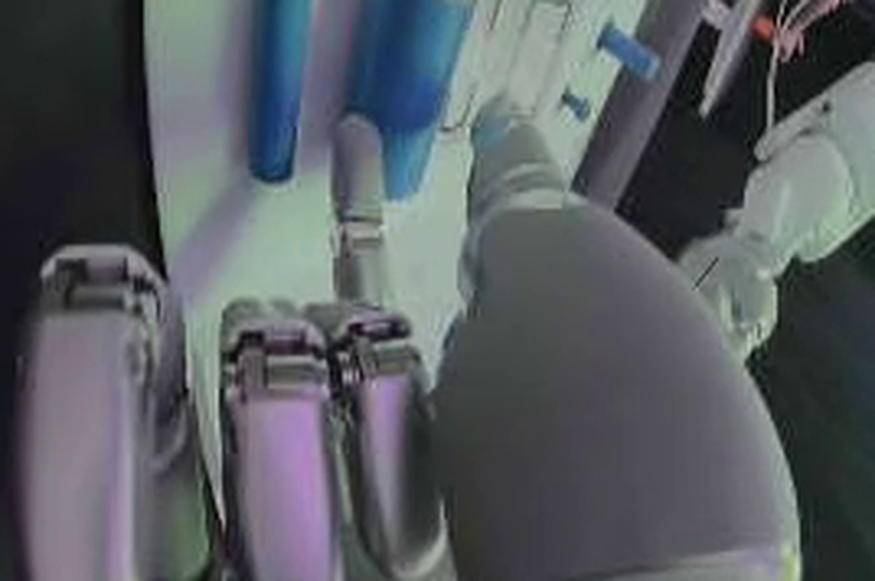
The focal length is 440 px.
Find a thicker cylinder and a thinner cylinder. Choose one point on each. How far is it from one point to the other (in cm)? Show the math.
Thicker cylinder: pixel (409, 47), depth ~ 12.2 cm
Thinner cylinder: pixel (285, 66), depth ~ 10.6 cm
Difference across the image ~ 3.2 cm
Depth difference = 12.2 - 10.6 = 1.6 cm
Total distance = sqrt(difference across the image**2 + depth difference**2) = sqrt(3.2**2 + 1.6**2) = 3.6 cm
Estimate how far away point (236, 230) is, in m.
0.14
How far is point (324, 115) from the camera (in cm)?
14.9
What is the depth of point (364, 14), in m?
0.14
